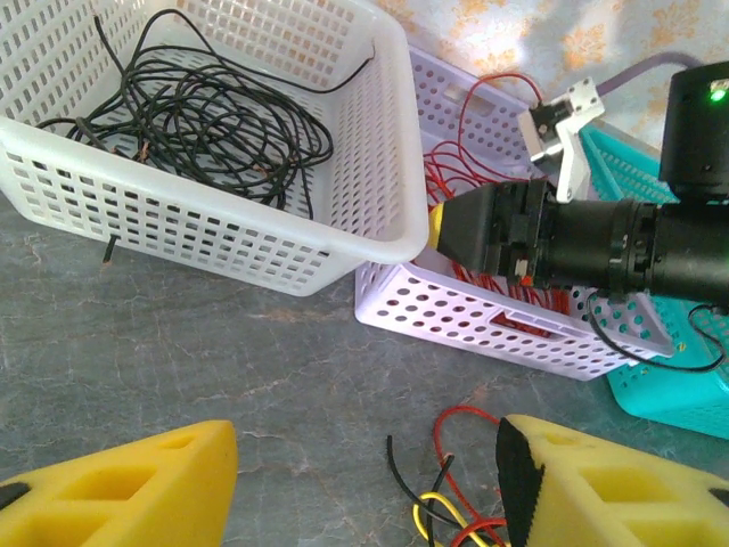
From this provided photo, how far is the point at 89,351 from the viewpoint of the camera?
0.804 ft

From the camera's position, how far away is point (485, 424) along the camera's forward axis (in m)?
0.334

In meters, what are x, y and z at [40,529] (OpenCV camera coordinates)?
(-0.043, 0.035, 0.061)

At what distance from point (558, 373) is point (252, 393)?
272 millimetres

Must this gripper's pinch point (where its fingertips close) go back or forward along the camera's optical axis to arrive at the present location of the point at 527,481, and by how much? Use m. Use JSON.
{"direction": "back", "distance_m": 0.018}

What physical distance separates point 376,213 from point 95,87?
233mm

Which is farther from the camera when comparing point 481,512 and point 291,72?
point 291,72

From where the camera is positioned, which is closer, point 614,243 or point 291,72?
point 614,243

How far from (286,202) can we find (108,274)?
147 millimetres

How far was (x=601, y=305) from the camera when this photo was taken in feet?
1.370

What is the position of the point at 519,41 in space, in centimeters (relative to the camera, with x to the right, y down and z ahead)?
(18.1, -26.1, 49.8)

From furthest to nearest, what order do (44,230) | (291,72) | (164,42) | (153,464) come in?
1. (291,72)
2. (164,42)
3. (44,230)
4. (153,464)

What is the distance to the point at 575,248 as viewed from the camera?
0.885 ft

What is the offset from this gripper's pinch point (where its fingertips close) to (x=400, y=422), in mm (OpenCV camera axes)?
(27, 65, 210)

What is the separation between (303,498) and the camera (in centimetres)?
24.8

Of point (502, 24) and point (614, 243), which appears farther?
point (502, 24)

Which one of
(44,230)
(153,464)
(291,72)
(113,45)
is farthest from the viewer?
(291,72)

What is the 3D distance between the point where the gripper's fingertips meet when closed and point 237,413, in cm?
18.7

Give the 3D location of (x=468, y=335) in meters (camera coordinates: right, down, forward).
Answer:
(0.083, 0.046, 0.341)

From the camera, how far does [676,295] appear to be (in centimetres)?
25.0

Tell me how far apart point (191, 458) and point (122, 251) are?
9.89 inches

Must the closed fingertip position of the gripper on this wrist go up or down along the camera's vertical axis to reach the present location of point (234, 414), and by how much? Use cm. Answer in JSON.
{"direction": "down", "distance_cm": 4.6}

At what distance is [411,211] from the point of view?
0.270 meters

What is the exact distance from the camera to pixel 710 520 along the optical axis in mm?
56

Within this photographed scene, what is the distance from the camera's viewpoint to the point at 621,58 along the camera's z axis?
51.5 cm

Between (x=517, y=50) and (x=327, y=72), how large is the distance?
219mm

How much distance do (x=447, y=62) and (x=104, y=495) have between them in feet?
1.782
